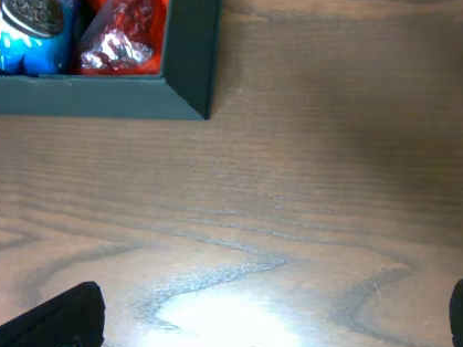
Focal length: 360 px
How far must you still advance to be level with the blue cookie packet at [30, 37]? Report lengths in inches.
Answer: 6.3 in forward.
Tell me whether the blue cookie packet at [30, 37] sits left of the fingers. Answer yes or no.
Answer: yes
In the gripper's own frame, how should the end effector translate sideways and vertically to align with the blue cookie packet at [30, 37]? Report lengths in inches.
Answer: 5.8 in left, then 2.3 in up.
